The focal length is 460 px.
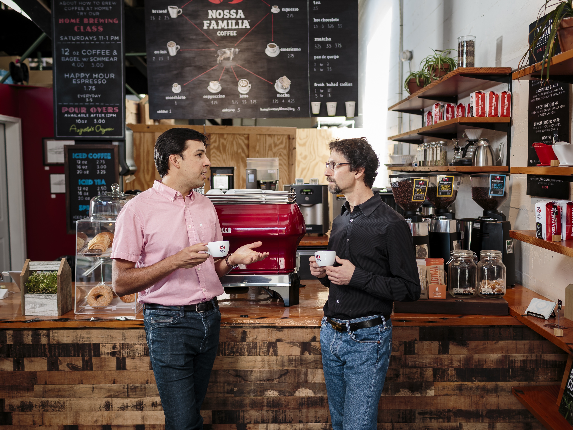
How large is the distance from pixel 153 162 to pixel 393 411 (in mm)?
4170

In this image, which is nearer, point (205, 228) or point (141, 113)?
point (205, 228)

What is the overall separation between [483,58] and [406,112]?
105 cm

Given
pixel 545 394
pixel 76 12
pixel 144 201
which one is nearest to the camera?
pixel 144 201

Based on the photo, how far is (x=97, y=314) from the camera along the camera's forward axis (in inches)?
85.8

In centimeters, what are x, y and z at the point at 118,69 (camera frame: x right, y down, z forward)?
(-144, -125, 395)

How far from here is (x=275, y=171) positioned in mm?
3843

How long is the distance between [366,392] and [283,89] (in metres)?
3.03

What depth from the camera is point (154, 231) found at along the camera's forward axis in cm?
170

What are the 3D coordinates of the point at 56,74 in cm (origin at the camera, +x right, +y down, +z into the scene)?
(-197, -119, 391)

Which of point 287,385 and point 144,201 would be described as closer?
point 144,201

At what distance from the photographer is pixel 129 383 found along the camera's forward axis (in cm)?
214

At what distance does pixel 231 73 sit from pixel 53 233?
383 centimetres

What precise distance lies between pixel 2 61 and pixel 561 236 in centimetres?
786

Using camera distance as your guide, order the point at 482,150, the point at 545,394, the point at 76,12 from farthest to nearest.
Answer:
the point at 76,12
the point at 482,150
the point at 545,394

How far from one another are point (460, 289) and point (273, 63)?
2.67 metres

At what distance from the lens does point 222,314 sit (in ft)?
7.21

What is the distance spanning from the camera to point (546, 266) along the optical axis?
2291mm

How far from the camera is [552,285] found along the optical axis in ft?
7.34

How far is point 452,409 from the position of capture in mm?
2135

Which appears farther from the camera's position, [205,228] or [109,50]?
[109,50]

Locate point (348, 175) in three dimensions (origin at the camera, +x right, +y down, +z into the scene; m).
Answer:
(0.23, -0.14, 1.71)

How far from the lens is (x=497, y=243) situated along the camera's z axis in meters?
2.41
